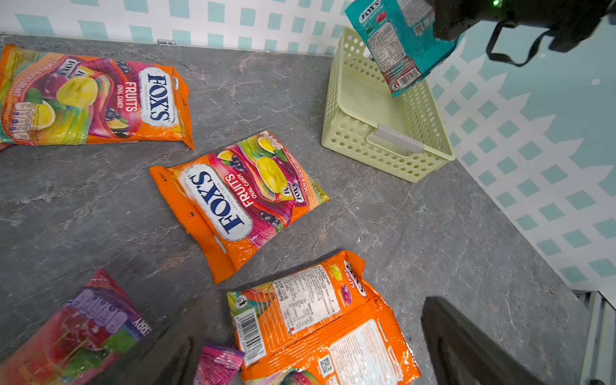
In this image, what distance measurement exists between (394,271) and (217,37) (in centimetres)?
50.6

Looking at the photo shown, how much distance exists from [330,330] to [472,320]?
0.225m

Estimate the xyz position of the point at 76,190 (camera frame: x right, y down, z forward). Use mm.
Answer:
(-225, -2, 222)

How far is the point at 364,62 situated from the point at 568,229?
54.1 cm

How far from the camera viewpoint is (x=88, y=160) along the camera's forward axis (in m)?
0.240

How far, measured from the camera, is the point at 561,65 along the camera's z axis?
41.0cm

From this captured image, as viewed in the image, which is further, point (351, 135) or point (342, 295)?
point (351, 135)

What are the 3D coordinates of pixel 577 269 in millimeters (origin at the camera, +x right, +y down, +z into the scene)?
(561, 151, 468)

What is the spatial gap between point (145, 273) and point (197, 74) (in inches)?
11.44

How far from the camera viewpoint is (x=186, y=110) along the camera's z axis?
31.1 cm

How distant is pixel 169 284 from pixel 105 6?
15.72 inches

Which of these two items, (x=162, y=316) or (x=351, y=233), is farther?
(x=351, y=233)

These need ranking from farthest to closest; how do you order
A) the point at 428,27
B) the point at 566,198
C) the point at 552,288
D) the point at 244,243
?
1. the point at 566,198
2. the point at 552,288
3. the point at 428,27
4. the point at 244,243

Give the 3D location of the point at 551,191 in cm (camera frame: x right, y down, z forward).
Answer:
(51.3, -0.1, 46.7)

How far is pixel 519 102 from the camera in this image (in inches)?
18.58

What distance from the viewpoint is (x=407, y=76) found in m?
0.372

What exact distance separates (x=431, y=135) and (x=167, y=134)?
1.381 ft

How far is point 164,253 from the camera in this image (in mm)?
223

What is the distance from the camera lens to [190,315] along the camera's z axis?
88 mm

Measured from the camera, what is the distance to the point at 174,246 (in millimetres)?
230

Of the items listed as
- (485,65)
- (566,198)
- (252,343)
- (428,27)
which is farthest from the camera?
(485,65)

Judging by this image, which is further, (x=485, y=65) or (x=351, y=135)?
(x=485, y=65)

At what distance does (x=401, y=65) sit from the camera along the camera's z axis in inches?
14.52
